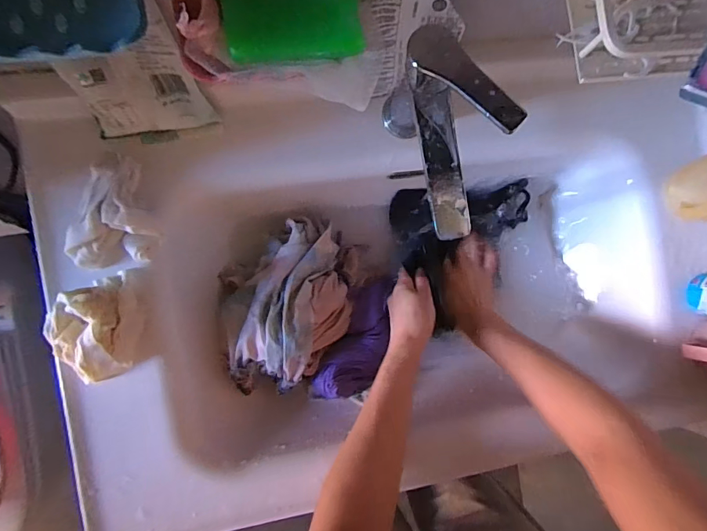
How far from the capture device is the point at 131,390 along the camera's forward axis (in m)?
0.47

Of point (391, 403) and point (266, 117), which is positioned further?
point (266, 117)

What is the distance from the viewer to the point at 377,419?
428 mm

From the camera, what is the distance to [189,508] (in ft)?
1.54

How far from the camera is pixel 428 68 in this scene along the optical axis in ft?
1.14

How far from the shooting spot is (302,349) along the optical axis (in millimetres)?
510

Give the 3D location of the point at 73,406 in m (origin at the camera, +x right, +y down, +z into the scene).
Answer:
(-0.292, 0.150, 0.470)

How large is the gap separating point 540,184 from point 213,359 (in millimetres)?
500

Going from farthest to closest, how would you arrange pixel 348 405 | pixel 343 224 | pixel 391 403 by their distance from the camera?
pixel 343 224 > pixel 348 405 > pixel 391 403

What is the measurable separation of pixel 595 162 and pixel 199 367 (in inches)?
22.47

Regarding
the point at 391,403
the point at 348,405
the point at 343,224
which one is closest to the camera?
the point at 391,403

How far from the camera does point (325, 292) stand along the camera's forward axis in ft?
1.77

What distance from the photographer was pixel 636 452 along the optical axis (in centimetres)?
32.8

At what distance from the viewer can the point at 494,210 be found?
23.18 inches

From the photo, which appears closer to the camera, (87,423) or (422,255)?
(87,423)

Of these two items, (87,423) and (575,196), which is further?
(575,196)

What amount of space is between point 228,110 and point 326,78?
0.22 metres

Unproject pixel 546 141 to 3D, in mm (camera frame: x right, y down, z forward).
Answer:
(263, -168, 552)

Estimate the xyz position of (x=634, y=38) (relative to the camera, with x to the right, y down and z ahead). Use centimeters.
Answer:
(23.6, -19.0, 33.6)

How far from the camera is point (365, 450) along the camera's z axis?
0.41 meters

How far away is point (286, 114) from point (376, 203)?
163 millimetres

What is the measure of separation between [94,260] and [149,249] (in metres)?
0.05

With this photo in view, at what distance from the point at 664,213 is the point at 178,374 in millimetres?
624
